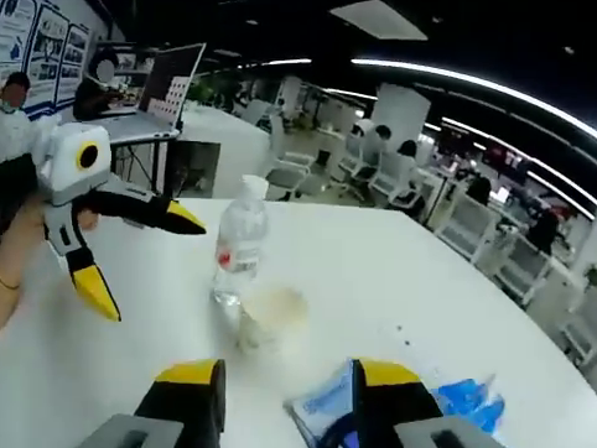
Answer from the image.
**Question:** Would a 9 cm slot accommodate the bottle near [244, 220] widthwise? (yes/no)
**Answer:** yes

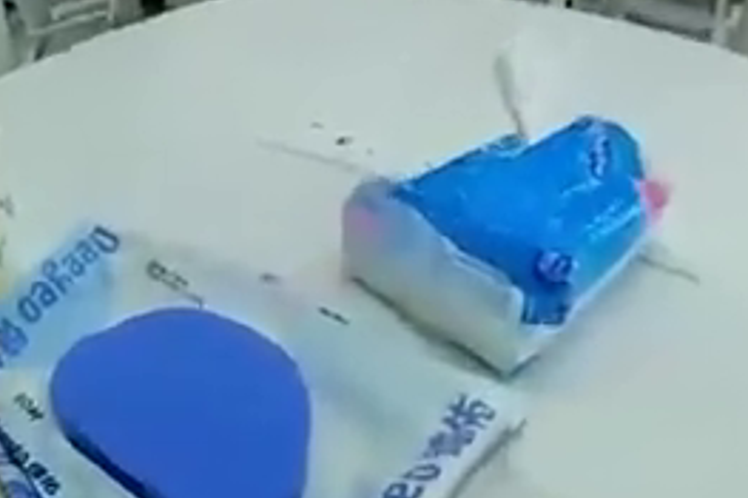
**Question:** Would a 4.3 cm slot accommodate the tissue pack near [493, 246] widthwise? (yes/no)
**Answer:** no

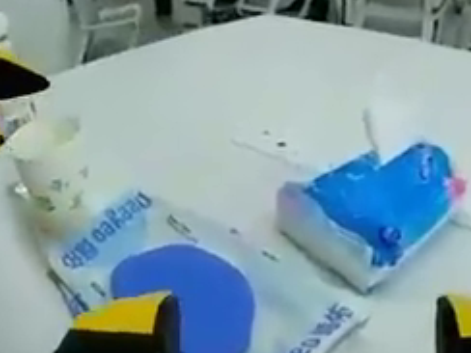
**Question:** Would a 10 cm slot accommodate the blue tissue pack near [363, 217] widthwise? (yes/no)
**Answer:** yes

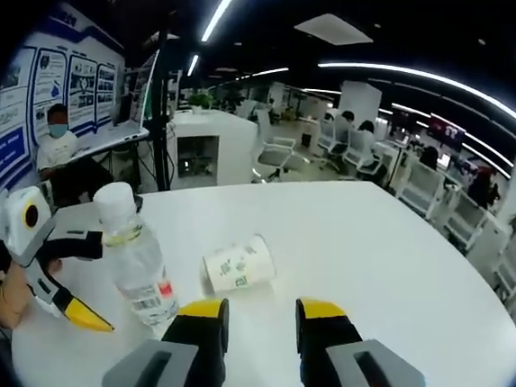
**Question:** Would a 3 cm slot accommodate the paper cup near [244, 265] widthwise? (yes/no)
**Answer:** no

